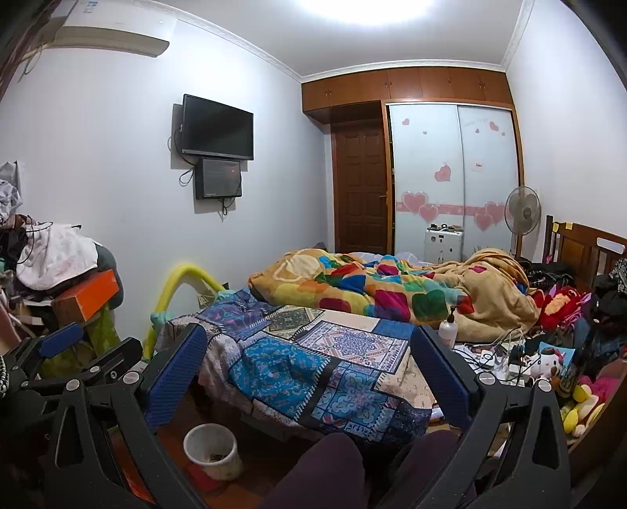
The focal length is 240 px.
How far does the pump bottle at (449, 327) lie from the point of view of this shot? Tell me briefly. The distance between the lens and the pump bottle at (449, 327) is 26.9 inches.
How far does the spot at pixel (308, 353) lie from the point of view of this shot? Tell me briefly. The distance between the lens and the spot at pixel (308, 353) is 26.0 inches.
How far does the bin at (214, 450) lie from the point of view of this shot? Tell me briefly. The distance between the lens and the bin at (214, 450) is 25.4 inches.
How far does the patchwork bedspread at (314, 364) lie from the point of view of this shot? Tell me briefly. The distance between the lens and the patchwork bedspread at (314, 364) is 24.1 inches.
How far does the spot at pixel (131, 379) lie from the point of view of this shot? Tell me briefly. The distance between the lens and the spot at pixel (131, 379) is 3.0 inches.
